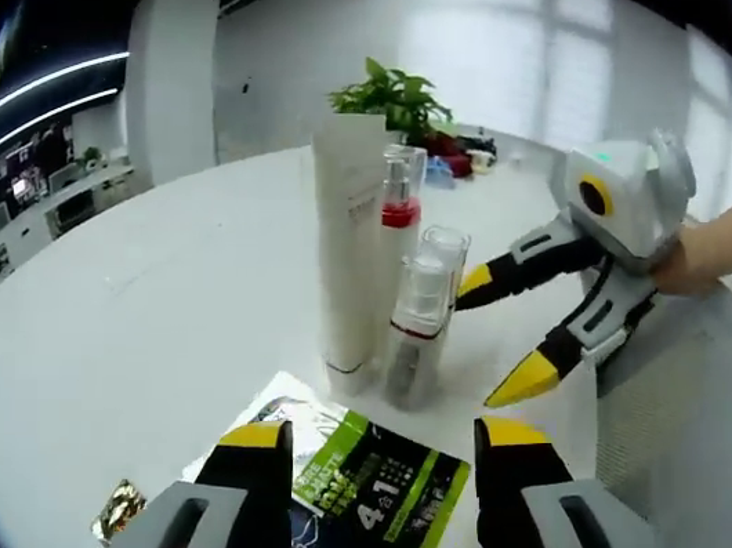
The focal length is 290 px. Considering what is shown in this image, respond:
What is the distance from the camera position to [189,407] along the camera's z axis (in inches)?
7.14

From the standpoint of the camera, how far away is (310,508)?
12.9cm

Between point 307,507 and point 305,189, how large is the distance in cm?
63.1

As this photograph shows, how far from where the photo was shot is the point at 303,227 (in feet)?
1.540

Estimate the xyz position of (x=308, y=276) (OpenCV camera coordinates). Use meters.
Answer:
(-0.068, 0.003, 0.344)

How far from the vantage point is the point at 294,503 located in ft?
0.430

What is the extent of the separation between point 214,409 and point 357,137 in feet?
0.678

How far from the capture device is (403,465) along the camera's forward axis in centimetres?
15.8

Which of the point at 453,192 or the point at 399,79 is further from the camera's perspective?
the point at 399,79

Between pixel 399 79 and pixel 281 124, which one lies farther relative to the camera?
pixel 281 124

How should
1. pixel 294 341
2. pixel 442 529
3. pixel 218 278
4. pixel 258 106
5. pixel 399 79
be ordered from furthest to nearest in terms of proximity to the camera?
pixel 258 106, pixel 399 79, pixel 218 278, pixel 294 341, pixel 442 529

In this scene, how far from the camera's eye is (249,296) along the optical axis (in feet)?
1.007

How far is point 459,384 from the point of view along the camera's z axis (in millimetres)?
220

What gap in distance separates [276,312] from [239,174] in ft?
2.298

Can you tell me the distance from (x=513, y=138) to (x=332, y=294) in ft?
7.325

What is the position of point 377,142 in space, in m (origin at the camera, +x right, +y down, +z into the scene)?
(0.006, -0.067, 0.138)

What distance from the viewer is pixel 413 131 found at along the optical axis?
0.887m

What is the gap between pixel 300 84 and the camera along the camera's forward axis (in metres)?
2.246

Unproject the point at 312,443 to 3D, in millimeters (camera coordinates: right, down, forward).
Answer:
(-36, 112, 169)

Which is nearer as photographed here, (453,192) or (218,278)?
(218,278)

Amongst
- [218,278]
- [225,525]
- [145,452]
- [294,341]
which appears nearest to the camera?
[225,525]

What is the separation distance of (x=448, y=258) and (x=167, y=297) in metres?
0.319

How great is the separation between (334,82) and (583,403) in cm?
267.5
